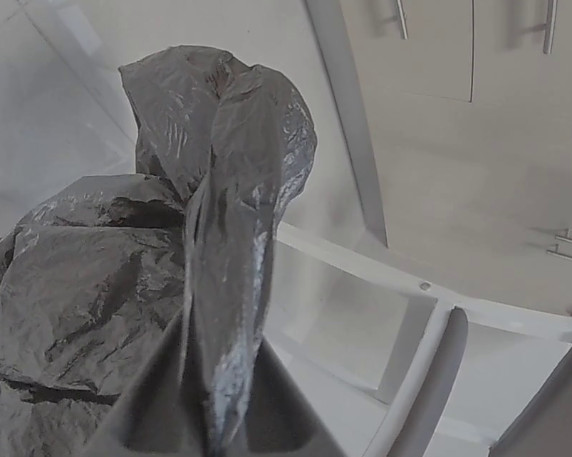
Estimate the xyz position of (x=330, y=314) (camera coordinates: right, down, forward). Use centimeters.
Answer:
(16.0, 30.2, 134.3)

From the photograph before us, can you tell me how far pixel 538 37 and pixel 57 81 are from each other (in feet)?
2.117

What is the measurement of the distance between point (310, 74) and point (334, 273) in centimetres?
75.9

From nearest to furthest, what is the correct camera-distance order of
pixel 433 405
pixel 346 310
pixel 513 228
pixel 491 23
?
pixel 433 405 < pixel 491 23 < pixel 513 228 < pixel 346 310

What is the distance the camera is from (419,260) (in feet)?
4.402

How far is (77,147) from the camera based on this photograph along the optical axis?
0.384m

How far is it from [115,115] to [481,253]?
3.472 ft

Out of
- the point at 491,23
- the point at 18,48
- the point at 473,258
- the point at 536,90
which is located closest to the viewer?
the point at 18,48

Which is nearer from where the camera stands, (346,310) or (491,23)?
(491,23)

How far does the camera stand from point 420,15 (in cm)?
51.0

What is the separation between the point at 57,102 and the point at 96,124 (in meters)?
0.061

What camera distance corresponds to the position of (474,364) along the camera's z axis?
1123 mm

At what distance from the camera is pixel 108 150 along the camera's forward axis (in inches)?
16.67

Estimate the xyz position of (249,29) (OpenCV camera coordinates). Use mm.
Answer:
(-52, -326, 549)

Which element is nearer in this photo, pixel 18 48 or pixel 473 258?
pixel 18 48

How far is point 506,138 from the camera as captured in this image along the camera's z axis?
0.652 m

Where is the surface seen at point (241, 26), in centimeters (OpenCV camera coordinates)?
(-6.4, -32.2, 53.1)

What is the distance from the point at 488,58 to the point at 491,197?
1.297 feet

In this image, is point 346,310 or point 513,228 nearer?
point 513,228

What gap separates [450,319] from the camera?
1.634ft

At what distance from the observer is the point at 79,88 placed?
1.163 feet

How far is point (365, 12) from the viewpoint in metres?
0.552

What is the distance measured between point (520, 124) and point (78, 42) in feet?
2.346
